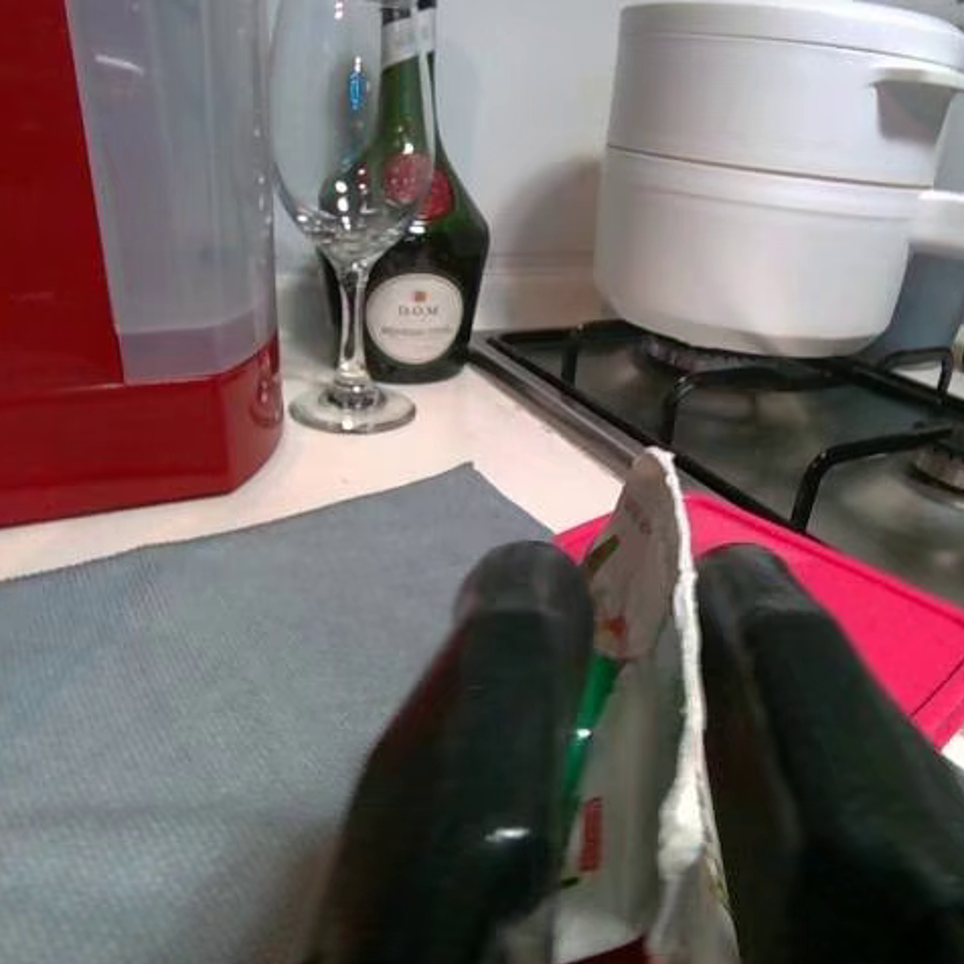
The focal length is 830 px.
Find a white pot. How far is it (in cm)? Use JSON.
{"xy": [825, 90], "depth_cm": 37.8}
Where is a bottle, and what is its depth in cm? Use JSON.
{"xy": [424, 284], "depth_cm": 45.2}
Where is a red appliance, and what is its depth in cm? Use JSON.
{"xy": [96, 325], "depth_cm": 28.6}
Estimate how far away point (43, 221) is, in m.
0.263
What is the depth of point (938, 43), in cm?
38.5
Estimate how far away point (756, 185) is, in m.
0.395
